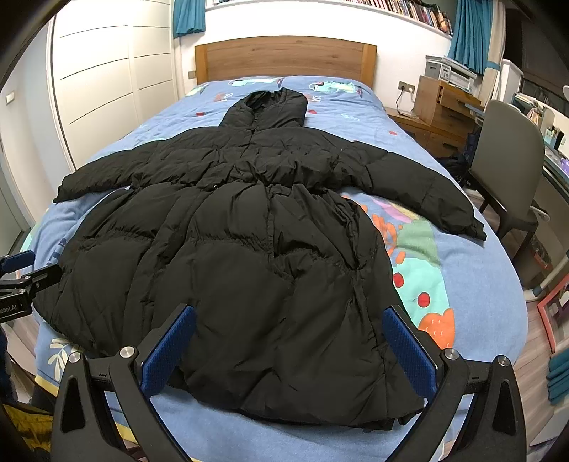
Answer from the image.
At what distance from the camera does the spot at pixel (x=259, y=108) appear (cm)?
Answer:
Close to 70.3 centimeters.
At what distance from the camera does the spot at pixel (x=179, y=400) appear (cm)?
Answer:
Close to 15.9 centimeters.
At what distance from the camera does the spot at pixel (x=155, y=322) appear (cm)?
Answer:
Close to 18.1 centimeters.
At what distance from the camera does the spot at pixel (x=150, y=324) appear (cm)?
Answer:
Close to 18.3 centimeters.
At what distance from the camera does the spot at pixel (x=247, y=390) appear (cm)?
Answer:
Close to 15.4 centimeters.
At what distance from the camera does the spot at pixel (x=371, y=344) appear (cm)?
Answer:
Close to 17.0 centimeters.
